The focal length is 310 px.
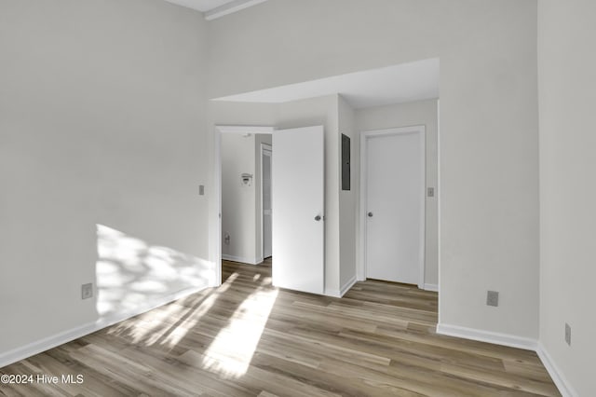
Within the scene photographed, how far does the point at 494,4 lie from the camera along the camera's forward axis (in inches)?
97.5

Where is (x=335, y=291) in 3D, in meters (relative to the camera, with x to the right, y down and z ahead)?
(0.44, 1.09, 3.66)

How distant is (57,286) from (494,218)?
11.8 feet

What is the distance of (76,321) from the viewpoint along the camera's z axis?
104 inches

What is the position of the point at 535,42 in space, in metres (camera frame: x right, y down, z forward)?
(1.83, -1.20, 2.38)

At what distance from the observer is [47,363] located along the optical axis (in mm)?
2250

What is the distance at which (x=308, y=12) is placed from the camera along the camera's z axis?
3201 mm

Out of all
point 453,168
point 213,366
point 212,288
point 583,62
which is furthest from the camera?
point 212,288

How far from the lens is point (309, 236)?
372 centimetres

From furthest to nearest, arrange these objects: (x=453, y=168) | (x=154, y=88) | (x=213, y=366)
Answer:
(x=154, y=88) > (x=453, y=168) > (x=213, y=366)

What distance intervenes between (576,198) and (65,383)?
3325 millimetres

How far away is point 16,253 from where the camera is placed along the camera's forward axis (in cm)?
229

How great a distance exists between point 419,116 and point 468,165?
155cm

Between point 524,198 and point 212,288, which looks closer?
point 524,198

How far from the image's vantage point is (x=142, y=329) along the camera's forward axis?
280 cm

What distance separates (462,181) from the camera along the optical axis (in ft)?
8.58

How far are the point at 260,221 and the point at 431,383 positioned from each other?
12.4 ft

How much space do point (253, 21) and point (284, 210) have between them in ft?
7.27

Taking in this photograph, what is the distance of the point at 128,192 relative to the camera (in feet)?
10.0

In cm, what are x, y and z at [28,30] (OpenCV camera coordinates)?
(-206, -128, 237)

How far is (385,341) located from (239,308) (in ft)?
5.01

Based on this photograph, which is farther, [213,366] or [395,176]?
[395,176]

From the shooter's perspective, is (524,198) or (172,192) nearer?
(524,198)
